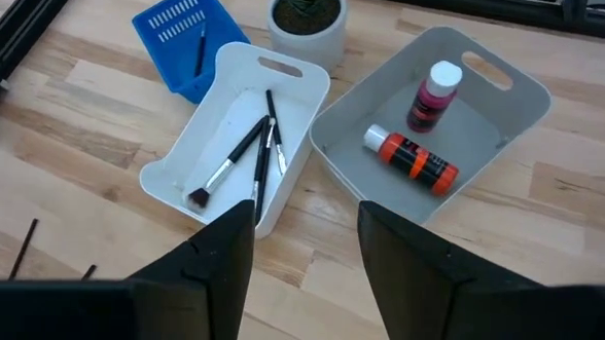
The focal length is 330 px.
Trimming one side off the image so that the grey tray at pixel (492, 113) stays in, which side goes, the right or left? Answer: left
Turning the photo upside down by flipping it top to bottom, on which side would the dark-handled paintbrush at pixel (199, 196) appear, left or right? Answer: left
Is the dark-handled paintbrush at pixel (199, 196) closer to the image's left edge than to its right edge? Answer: yes
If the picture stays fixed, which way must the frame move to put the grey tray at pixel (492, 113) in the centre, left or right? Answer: right
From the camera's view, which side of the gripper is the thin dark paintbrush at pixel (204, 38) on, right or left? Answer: left
